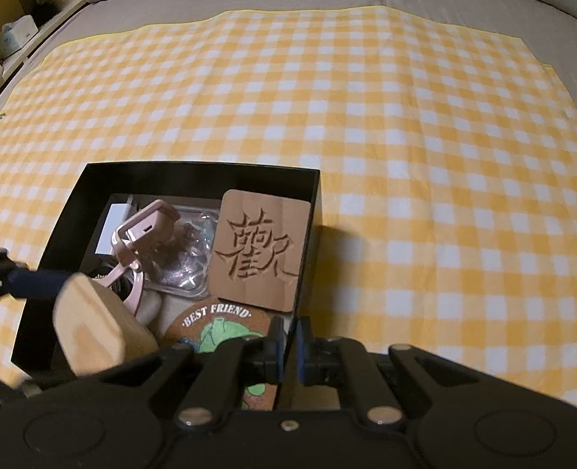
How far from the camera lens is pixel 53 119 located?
384mm

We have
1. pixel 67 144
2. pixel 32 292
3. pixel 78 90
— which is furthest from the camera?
pixel 78 90

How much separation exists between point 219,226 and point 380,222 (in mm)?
122

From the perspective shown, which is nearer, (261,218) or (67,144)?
(261,218)

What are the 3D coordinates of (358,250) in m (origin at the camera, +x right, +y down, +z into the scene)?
(0.052, 0.012, 0.236)

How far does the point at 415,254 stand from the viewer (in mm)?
229

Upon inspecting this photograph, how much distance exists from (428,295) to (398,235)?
52 millimetres

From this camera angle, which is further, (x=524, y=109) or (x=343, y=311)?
(x=524, y=109)

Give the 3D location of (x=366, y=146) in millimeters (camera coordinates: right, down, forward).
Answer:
(72, -81, 282)

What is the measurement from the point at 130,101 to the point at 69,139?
0.102m

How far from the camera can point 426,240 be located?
0.765ft

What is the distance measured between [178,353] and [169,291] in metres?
0.157

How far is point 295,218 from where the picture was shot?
0.697 ft

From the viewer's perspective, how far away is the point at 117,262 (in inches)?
9.28

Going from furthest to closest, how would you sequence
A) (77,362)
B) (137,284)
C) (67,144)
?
(67,144) > (137,284) > (77,362)

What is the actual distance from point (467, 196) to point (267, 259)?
180 mm

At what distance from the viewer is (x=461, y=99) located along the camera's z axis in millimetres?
306

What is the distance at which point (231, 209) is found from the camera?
21.6 cm

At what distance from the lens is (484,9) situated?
0.426 m

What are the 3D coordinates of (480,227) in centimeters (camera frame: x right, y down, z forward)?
(15.9, -0.7, 23.3)

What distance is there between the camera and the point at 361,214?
25.0 centimetres

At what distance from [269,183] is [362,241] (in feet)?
0.273

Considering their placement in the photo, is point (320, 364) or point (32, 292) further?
point (32, 292)
